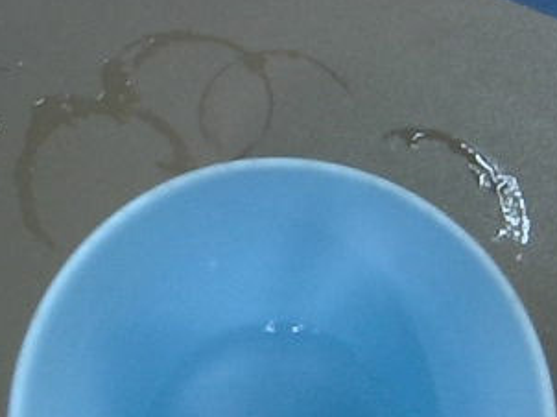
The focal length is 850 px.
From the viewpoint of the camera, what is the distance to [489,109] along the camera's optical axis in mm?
236

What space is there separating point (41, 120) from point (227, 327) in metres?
0.09

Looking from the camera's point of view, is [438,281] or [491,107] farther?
[491,107]

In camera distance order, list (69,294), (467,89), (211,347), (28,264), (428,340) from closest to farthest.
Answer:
(69,294)
(428,340)
(211,347)
(28,264)
(467,89)

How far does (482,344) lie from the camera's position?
5.56 inches

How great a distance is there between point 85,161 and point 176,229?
89 mm

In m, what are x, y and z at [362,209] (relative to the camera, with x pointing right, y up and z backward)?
(0.014, 0.000, -0.143)

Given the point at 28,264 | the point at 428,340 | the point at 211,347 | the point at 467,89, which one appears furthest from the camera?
the point at 467,89

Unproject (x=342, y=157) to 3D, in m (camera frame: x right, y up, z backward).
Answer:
(0.017, 0.014, -0.230)

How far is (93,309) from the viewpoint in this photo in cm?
14.4

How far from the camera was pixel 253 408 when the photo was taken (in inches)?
7.57

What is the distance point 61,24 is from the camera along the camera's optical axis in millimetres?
245

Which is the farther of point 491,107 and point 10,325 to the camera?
point 491,107

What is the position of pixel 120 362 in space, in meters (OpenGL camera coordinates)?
(-0.031, -0.030, -0.165)

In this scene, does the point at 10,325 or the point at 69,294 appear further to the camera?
the point at 10,325

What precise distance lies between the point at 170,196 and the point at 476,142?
0.386 feet

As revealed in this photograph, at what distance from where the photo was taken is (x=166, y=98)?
236mm

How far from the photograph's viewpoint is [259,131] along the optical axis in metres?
0.23

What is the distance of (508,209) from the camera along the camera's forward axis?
225mm

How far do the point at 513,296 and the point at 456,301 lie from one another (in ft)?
0.04

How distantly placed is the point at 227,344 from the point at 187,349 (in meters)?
0.01

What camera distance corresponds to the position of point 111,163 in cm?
22.8

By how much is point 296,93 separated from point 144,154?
0.149ft
